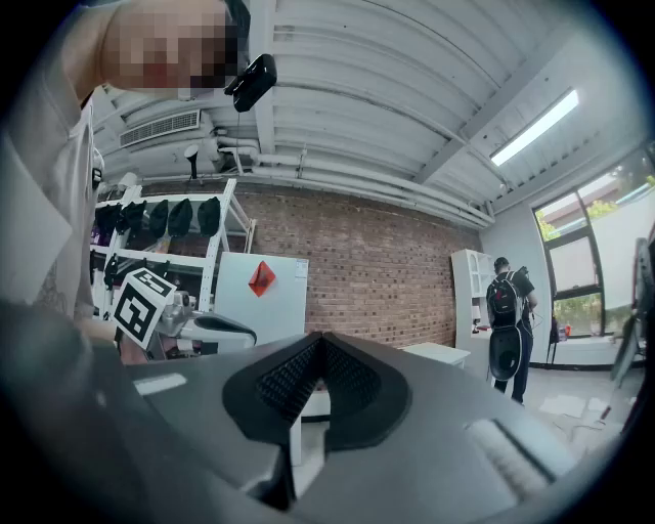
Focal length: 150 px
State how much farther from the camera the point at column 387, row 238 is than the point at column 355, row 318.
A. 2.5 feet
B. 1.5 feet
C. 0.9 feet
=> C
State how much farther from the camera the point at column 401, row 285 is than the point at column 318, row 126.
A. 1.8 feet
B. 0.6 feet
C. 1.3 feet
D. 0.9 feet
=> C
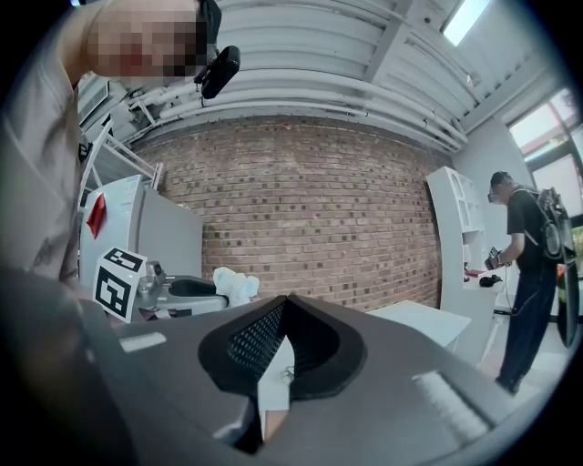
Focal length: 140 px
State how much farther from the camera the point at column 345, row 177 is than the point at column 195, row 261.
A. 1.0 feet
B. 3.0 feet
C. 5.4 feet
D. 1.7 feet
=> A
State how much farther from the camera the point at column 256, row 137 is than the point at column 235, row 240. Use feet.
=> 0.4 feet
